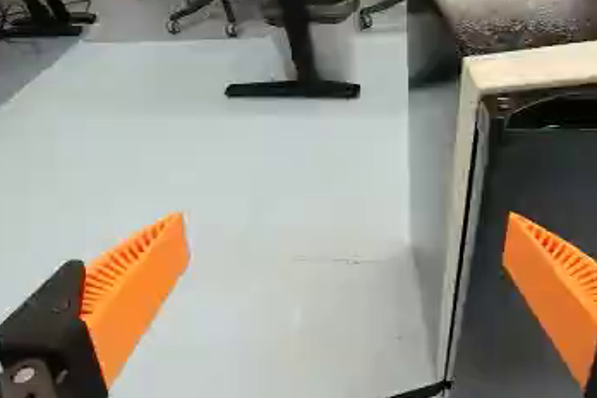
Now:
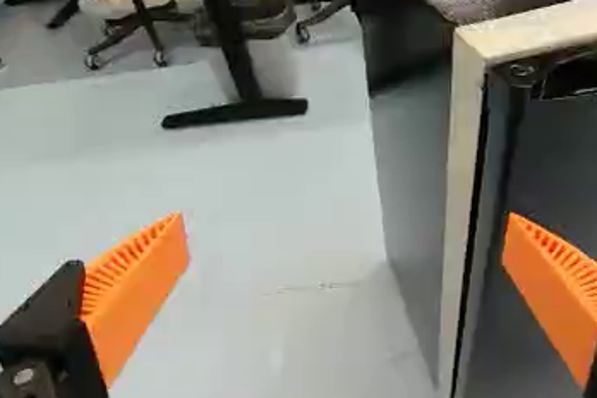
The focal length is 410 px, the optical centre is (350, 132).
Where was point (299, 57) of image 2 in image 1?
[357, 43]
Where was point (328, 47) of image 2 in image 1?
[386, 35]
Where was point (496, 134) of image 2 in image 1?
[483, 151]
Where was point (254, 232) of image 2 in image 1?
[293, 202]
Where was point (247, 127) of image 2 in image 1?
[301, 105]
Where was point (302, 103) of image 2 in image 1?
[354, 88]
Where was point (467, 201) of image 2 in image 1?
[463, 203]
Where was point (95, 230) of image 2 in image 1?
[158, 178]
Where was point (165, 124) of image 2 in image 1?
[228, 93]
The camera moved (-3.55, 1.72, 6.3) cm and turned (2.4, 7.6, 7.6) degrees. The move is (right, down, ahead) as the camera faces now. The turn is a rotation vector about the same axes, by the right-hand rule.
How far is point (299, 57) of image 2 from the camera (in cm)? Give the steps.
Match in image 1: (357, 43)
Lens distortion: small
With the camera's turn undone = (357, 43) rotated by (-2.4, -7.6, -7.6) degrees = (292, 64)
Parallax in x = 292 - 299 = -7 px, too small to triangulate
Depth ~ 187.4 cm
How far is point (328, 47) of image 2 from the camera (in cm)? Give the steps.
Match in image 1: (386, 35)
Lens distortion: small
With the camera's turn undone = (386, 35) rotated by (-2.4, -7.6, -7.6) degrees = (320, 53)
Parallax in x = 320 - 328 = -8 px, too small to triangulate
Depth ~ 192.1 cm
